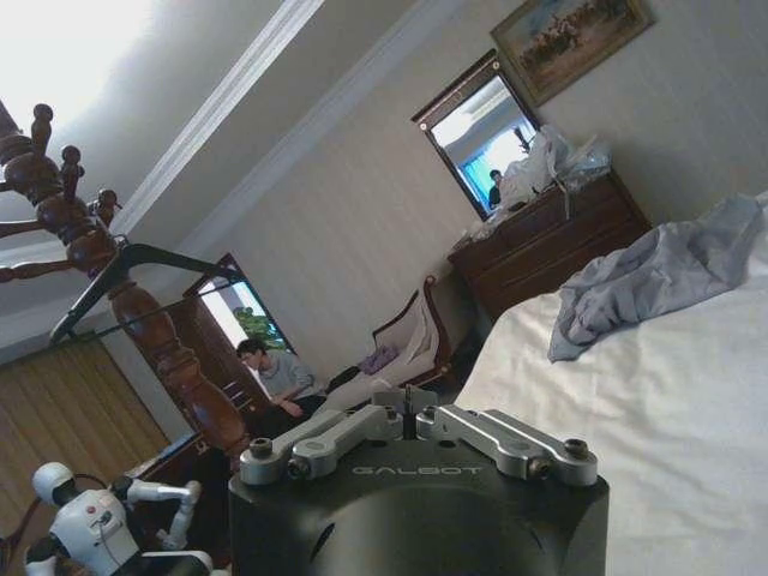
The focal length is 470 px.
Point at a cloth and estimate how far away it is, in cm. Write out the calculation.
Location: (289, 372)
Edges: (259, 372), (313, 375)
Apparent size = sqrt((313 - 259)^2 + (375 - 372)^2) = 54 px
Real size ≈ 45.3 cm
Distance = focal length * real size / apparent size = 470 * 45.3 / 54 = 394.3 cm
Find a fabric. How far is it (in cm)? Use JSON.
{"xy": [678, 264], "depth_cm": 100.6}
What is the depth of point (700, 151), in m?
2.950
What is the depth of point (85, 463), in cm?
449.1
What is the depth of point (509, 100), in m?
3.297
